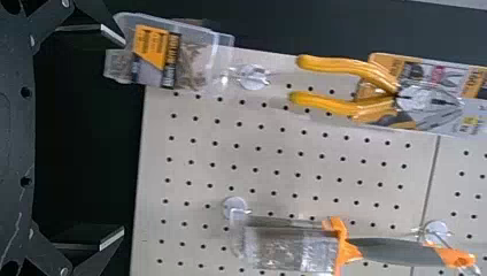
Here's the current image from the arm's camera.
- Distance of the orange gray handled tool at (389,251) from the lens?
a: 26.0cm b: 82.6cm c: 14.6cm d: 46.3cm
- a
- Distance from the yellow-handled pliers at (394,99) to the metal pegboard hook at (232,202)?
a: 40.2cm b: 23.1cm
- b
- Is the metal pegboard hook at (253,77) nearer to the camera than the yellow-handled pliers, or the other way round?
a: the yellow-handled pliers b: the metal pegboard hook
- a
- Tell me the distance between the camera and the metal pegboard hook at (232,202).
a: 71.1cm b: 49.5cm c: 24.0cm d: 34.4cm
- d
